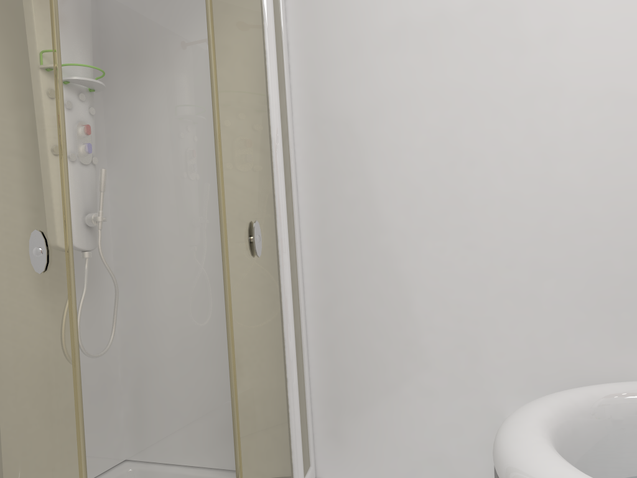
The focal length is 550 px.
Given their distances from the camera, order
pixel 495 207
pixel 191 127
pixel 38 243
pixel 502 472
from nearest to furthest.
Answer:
pixel 502 472 < pixel 38 243 < pixel 495 207 < pixel 191 127

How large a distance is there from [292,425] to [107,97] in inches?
60.5

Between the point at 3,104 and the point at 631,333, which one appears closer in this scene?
the point at 3,104

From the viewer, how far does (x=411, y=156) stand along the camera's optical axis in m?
1.87

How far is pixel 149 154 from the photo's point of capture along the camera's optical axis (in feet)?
7.36

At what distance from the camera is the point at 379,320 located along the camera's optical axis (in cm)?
192

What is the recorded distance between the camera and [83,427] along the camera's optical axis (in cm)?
137

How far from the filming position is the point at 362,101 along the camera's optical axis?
193 centimetres

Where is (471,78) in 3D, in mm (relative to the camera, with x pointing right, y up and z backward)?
(500, 522, -1799)

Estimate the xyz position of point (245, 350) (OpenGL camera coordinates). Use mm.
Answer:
(-211, -322, -1590)

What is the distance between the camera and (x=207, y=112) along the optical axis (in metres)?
2.14

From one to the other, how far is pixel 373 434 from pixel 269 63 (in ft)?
4.30

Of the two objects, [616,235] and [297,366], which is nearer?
[616,235]

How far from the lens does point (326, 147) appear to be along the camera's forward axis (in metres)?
1.98

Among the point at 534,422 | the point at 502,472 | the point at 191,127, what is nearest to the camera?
the point at 502,472

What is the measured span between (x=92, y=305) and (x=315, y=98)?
119cm

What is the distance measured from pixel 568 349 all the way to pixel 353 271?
73 cm

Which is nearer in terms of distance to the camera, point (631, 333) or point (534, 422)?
point (534, 422)

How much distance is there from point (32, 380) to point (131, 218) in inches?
40.0

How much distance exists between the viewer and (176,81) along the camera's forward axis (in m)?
2.19

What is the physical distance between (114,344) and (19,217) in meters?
1.05

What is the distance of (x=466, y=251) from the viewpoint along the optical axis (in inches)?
71.4

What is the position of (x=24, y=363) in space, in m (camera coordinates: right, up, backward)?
(-0.73, -0.31, -1.37)
